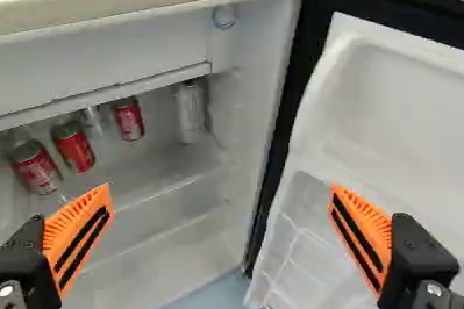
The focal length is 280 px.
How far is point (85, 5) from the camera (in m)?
0.20
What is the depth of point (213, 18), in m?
0.35
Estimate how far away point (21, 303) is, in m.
0.10
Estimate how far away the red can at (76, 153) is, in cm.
56.5
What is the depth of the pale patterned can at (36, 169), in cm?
51.6
